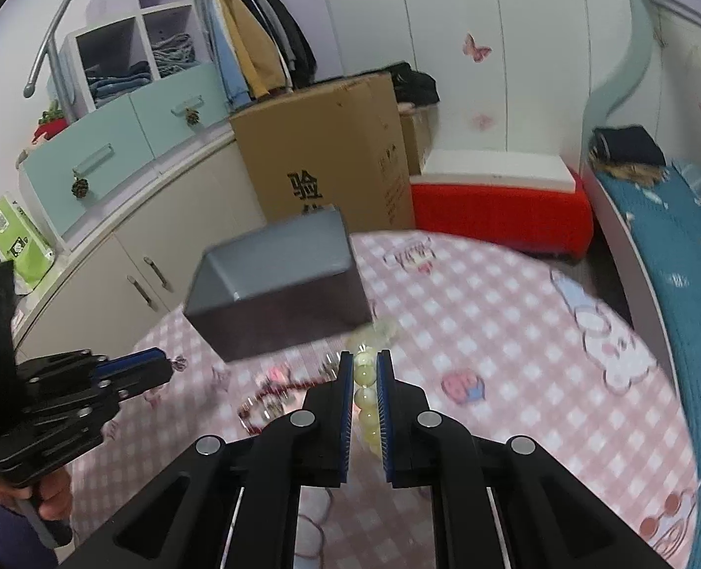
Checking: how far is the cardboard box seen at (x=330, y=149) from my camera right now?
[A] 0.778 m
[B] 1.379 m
[A] 0.778 m
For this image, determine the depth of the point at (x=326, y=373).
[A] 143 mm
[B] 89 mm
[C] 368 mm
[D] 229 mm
[D] 229 mm
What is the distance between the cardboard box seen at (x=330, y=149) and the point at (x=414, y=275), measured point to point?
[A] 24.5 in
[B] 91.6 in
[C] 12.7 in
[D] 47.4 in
[A] 24.5 in
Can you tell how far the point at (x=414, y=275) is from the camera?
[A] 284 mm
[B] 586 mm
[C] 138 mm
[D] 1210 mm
[A] 284 mm
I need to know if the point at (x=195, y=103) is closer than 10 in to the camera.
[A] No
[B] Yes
[A] No
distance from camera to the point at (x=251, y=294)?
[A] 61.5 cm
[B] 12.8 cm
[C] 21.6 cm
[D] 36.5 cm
[C] 21.6 cm
